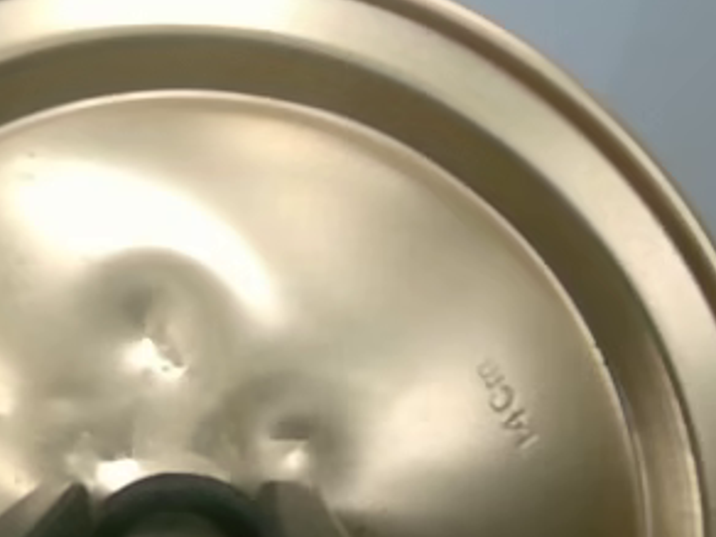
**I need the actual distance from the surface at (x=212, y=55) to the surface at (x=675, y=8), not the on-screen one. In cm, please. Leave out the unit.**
37.2

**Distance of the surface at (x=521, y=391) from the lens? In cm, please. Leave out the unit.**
15.4

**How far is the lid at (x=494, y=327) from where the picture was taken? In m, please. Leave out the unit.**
0.155

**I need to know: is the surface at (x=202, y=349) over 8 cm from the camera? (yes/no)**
yes

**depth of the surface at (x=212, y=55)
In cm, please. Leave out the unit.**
15.2

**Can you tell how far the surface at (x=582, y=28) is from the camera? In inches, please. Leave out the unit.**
17.3

